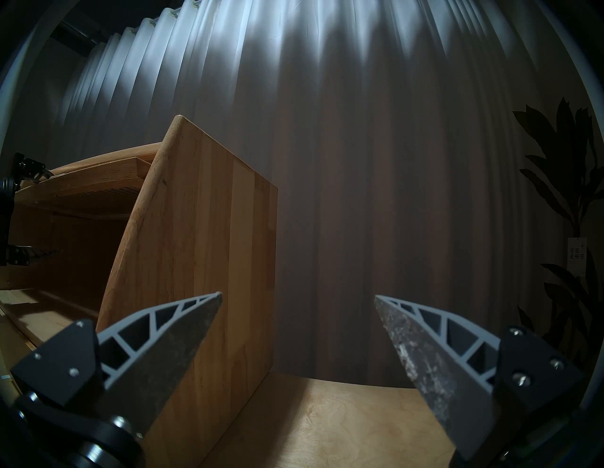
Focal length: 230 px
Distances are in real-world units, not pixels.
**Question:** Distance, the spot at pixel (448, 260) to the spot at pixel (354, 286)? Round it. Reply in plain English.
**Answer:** It's about 0.38 metres.

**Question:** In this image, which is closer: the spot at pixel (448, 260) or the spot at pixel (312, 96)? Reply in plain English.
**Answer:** Closer: the spot at pixel (448, 260)

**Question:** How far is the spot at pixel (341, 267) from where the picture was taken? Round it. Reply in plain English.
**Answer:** The spot at pixel (341, 267) sits about 0.93 metres away.

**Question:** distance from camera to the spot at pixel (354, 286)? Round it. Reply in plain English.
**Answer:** Close to 0.91 metres.

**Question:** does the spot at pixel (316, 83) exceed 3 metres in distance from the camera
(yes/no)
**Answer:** No.

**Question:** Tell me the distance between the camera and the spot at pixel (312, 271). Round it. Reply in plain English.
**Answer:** 0.96 metres.

